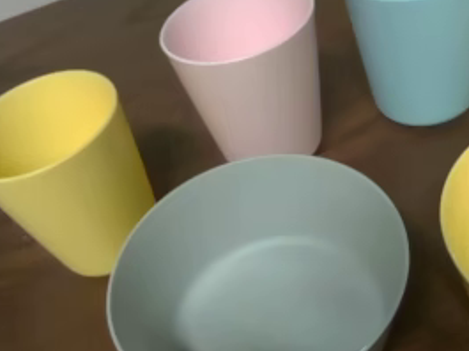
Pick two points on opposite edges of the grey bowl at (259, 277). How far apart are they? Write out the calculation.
Physical size: about 11.4 cm
Edges: (132, 232), (384, 332)
Apparent size = sqrt((384 - 132)^2 + (332 - 232)^2) = 271 px
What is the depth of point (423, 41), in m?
0.266
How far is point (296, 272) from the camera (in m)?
0.271
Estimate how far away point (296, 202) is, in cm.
26.7
